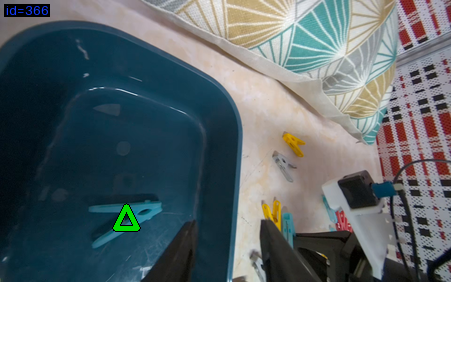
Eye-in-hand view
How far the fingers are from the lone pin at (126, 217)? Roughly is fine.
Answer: 11 cm
